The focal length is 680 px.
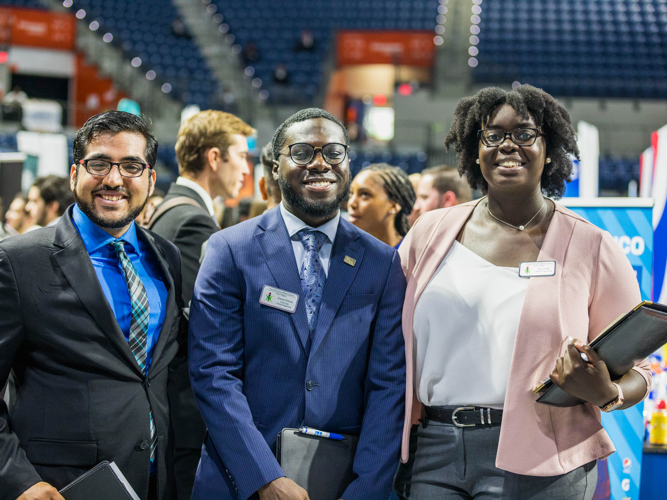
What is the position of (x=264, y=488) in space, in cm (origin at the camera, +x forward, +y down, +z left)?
(177, 62, 18)

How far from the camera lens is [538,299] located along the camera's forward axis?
1.85 m

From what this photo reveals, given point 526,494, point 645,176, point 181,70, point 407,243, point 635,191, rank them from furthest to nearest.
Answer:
point 181,70 > point 635,191 > point 645,176 > point 407,243 > point 526,494

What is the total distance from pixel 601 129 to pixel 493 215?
40.2 ft

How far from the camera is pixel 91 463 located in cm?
178

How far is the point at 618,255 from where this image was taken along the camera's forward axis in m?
1.91

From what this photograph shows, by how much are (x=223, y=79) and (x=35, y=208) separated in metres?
11.2

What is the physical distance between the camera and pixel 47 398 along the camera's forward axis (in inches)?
69.4

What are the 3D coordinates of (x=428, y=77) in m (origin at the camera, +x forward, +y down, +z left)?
(16.88, -4.27, -2.35)

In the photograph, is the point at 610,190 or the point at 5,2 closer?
the point at 610,190

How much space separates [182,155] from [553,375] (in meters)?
1.99

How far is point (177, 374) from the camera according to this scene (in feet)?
6.78

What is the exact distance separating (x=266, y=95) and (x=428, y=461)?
13354 millimetres

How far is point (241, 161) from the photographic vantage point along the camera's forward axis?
10.4ft

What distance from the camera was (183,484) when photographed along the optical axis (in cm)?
213

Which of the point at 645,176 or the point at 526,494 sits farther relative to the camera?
the point at 645,176

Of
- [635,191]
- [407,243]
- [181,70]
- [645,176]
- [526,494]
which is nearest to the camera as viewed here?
[526,494]

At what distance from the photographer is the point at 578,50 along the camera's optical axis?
48.2 ft

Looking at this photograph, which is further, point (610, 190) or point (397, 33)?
point (397, 33)

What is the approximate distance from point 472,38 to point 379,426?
1469 cm

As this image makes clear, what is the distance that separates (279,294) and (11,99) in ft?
42.2

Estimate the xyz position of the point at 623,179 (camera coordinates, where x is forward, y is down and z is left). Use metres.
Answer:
(11.94, -1.22, -5.05)

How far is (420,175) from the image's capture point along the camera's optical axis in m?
4.82
